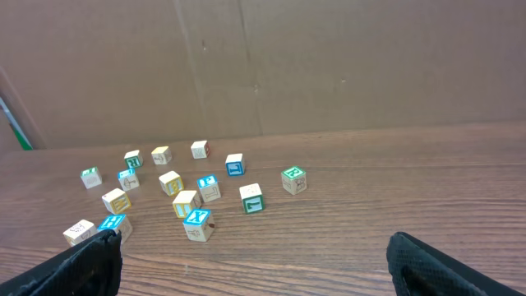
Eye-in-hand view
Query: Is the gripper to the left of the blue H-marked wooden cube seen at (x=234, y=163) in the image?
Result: No
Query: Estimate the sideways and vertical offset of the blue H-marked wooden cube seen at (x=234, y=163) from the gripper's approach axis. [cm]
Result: Left 5.0 cm and down 15.8 cm
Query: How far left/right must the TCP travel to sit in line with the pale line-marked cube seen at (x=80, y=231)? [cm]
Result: Left 25.5 cm
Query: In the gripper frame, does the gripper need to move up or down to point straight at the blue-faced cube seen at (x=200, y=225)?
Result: Down
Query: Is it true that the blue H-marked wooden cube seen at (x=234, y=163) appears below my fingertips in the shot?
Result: No
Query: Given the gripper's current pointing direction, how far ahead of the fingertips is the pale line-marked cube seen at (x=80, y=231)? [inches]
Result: 8.5 in
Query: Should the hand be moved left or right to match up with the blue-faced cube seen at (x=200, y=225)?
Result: Left
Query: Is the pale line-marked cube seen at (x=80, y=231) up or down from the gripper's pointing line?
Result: Down
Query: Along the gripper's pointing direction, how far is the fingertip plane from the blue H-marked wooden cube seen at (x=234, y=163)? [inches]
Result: 14.1 in
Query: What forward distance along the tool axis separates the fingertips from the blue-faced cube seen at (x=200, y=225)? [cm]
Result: 20.0 cm
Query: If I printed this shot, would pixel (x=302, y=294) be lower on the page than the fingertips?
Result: Yes
